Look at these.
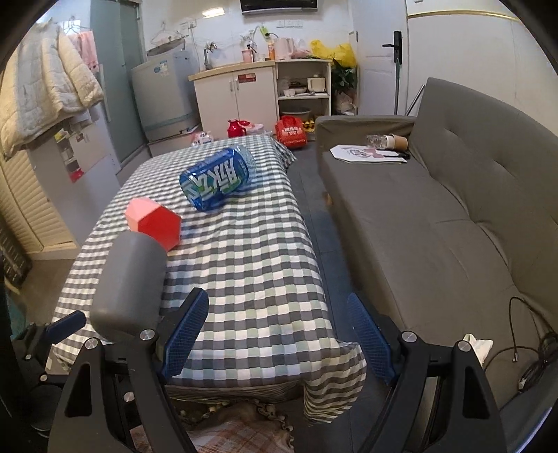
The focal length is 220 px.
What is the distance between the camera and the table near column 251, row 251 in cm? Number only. 24.5
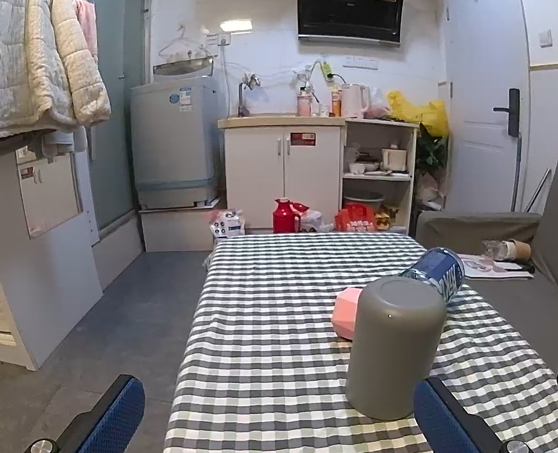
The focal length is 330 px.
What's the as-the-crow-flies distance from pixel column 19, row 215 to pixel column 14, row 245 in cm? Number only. 11.0
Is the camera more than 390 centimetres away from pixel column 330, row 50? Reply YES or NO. NO
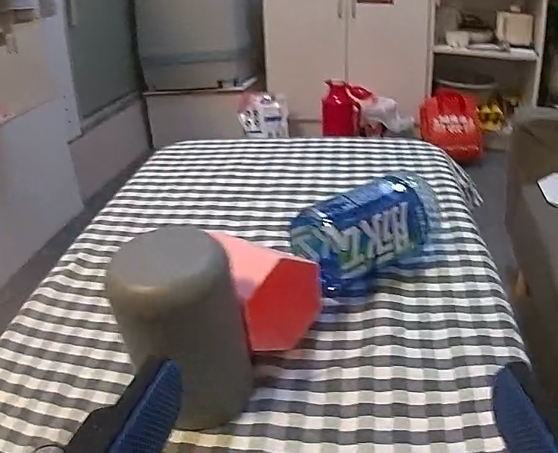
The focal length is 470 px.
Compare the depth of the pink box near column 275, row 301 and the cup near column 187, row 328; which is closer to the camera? cup
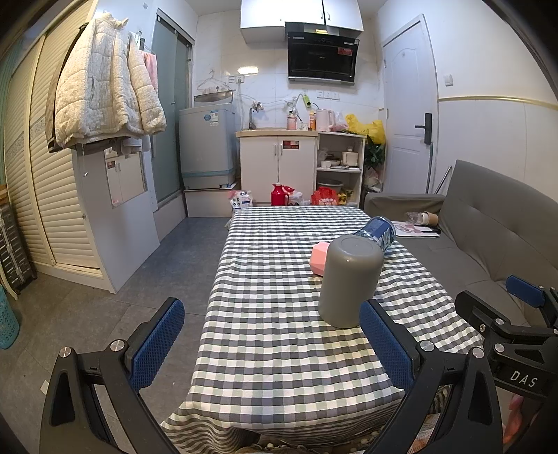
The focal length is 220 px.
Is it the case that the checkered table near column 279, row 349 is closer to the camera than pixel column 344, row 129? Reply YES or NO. YES
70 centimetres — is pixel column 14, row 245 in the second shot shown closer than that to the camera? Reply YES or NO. NO
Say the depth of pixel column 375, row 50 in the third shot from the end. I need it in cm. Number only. 213.4
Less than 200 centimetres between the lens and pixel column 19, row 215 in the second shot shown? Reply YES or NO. YES
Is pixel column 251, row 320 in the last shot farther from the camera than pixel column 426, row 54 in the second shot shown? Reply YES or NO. NO
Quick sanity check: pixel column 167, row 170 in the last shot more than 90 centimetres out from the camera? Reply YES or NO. YES
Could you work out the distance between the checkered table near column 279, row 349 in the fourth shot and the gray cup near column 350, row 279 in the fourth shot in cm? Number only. 11.2
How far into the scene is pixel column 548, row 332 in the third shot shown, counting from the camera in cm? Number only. 69.3
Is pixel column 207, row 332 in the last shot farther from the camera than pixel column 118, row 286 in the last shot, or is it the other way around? pixel column 118, row 286 in the last shot
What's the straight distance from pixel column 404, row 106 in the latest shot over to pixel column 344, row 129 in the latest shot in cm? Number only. 68.9
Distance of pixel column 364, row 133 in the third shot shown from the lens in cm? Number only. 174.1
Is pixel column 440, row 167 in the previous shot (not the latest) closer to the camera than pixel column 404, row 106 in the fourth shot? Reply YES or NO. YES
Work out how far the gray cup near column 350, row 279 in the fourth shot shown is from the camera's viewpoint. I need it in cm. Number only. 21.8
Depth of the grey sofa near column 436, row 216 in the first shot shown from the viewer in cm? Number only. 56.6
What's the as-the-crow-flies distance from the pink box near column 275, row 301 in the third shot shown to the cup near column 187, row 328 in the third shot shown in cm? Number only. 7.6
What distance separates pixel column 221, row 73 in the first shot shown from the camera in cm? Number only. 141.2
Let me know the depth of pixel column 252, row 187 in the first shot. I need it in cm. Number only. 35.2
